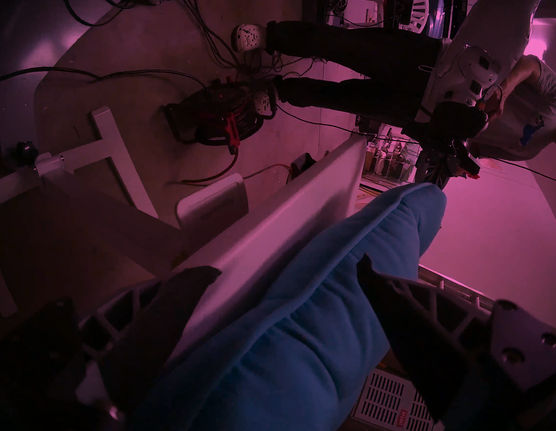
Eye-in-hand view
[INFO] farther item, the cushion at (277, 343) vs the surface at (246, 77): surface at (246, 77)
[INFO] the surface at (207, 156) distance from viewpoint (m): 1.132
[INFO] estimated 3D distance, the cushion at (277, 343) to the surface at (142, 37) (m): 0.973
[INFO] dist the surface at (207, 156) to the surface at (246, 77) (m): 0.479
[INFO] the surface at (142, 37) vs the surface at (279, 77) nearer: surface at (142, 37)
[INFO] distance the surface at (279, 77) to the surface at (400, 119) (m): 0.744
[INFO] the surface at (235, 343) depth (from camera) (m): 0.110
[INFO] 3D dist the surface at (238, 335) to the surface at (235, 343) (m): 0.004
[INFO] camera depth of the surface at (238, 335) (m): 0.113
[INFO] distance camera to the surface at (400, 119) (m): 1.023
